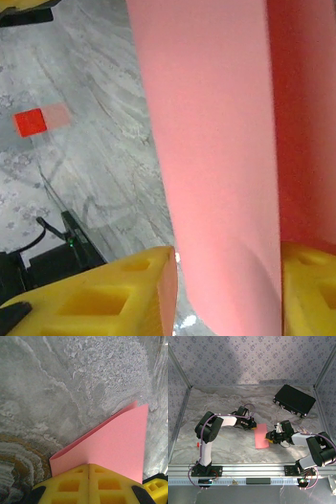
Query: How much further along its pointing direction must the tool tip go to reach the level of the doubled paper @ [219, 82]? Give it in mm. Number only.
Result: 34
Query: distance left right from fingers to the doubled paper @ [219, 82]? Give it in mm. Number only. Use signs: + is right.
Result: -1
